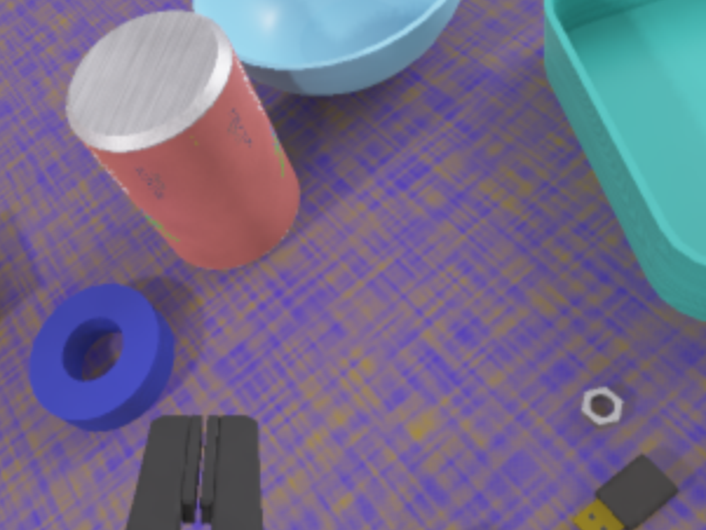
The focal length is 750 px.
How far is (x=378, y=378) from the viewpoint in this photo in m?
0.331

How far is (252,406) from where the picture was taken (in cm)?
33.6

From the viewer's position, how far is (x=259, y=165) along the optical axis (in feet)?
1.066

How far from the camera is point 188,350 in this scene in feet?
1.165

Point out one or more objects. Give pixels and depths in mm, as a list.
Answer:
- can (186, 137): 281 mm
